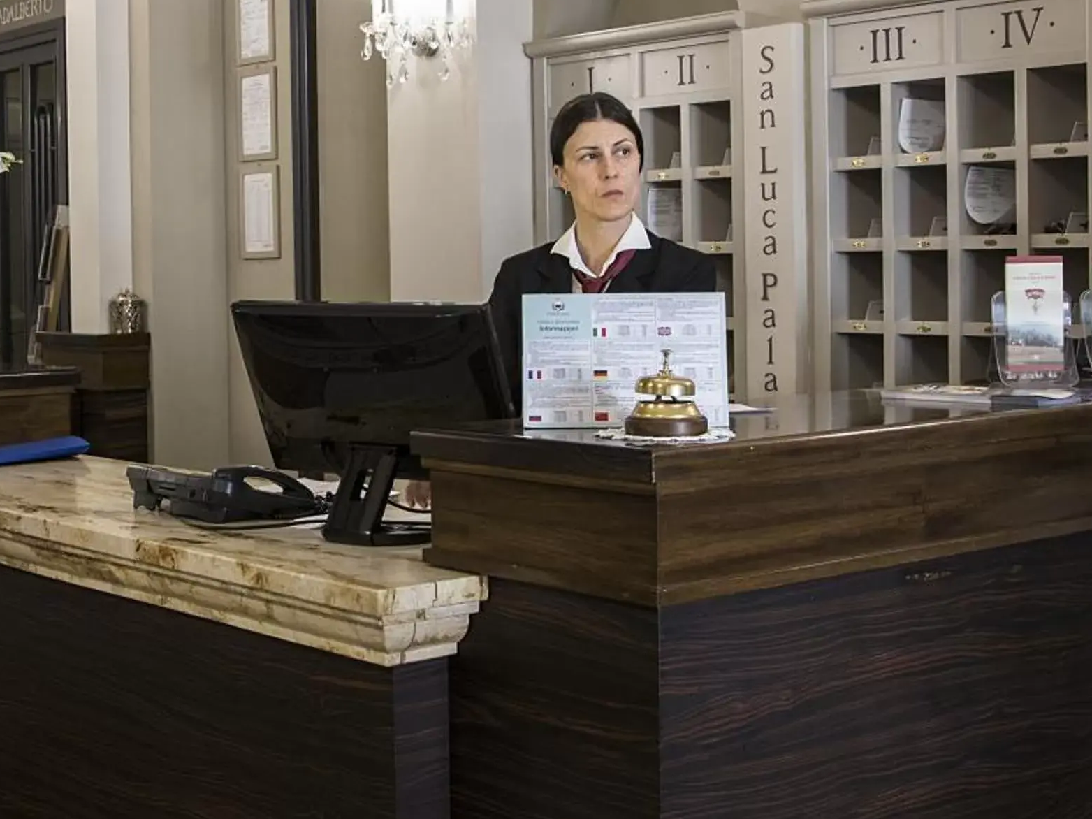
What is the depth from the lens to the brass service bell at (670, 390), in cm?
263.5
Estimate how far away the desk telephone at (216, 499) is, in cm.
332.6
